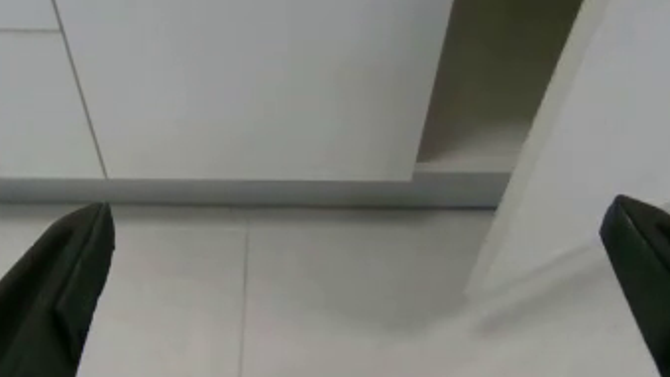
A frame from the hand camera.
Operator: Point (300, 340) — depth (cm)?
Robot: roughly 73.0 centimetres
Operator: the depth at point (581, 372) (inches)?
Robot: roughly 28.7 inches
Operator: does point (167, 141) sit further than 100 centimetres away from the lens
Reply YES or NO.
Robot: NO
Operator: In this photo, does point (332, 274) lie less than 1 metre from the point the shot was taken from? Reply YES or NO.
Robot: YES
